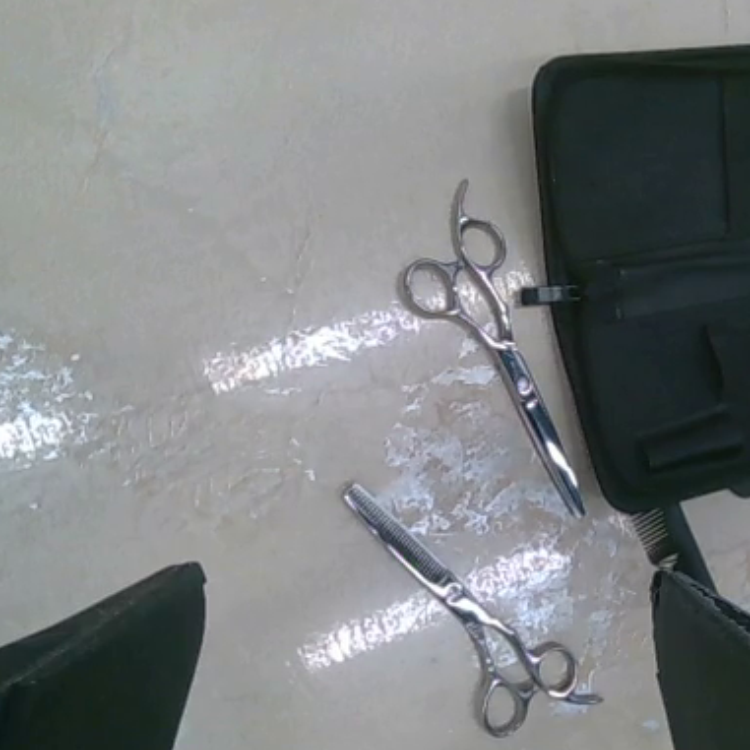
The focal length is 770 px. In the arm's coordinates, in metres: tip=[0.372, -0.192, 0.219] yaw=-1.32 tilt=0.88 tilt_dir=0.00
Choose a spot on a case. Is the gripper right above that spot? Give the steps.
Case: at (741, 268)
Where the gripper would land: (314, 507)
Offset right in the picture ~ 0.215 m
Offset up in the picture ~ 0.119 m
Picture right, in the arm's axes = (cos(yaw), sin(yaw)) = (cos(-1.32), sin(-1.32)) = (0.248, -0.969)
Picture up, in the arm's axes = (-sin(yaw), cos(yaw)) = (0.969, 0.248)
Move = offset right * picture right + offset up * picture up = 0.215 * (0.248, -0.969) + 0.119 * (0.969, 0.248) = (0.169, -0.179) m
New position = tip + move = (0.372, -0.192) + (0.169, -0.179) = (0.541, -0.371) m
Distance to move = sqrt(0.169**2 + (-0.179)**2) = 0.246 m
Lined up (within 0.02 m)? 0.246 >= 0.02, so no
